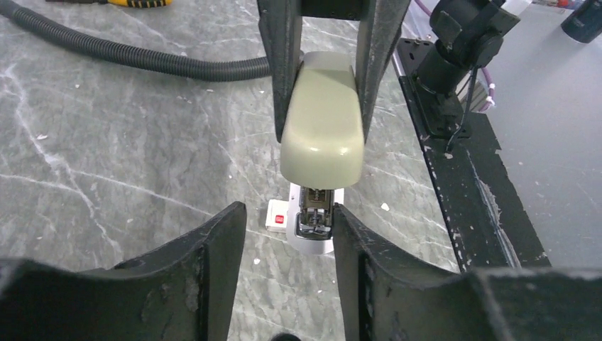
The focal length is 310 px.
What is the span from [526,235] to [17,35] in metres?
0.682

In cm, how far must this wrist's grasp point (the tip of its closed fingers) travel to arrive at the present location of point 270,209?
17.0

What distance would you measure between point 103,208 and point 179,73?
186 millimetres

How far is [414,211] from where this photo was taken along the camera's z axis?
365 mm

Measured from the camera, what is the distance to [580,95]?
0.544m

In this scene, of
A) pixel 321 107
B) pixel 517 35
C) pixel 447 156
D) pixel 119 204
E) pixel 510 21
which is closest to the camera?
pixel 321 107

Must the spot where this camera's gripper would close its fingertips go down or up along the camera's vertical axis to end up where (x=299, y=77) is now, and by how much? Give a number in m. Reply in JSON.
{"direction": "up", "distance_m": 0.059}

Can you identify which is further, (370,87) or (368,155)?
(368,155)

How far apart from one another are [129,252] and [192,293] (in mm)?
254

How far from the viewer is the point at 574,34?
63.7 centimetres

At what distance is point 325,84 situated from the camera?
12.8 centimetres

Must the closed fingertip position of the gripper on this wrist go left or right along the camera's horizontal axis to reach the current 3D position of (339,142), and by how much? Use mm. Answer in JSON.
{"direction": "right", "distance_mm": 18}

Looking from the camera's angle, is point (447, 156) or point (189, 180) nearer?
point (189, 180)

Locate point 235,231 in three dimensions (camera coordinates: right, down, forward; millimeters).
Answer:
(-26, 24, 124)

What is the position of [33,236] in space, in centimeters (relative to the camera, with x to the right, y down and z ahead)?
(-24.5, 5.9, 27.8)

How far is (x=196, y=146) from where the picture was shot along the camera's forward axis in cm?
35.4

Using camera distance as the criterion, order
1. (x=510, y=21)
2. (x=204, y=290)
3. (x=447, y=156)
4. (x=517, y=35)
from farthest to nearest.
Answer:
1. (x=517, y=35)
2. (x=447, y=156)
3. (x=510, y=21)
4. (x=204, y=290)

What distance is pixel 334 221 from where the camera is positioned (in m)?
0.135

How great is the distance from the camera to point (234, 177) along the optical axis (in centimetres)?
34.4

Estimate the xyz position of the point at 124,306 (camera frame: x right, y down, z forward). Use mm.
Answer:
(-28, 22, 49)

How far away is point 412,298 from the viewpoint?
0.149 feet

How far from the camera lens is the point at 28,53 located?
37.5 cm

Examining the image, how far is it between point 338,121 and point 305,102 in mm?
17

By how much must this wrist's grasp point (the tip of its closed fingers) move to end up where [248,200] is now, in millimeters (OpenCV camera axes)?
(-50, 13, 185)

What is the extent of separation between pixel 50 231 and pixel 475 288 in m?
0.357

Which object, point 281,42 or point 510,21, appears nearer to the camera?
point 281,42

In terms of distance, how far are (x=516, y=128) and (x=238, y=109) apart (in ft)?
1.373
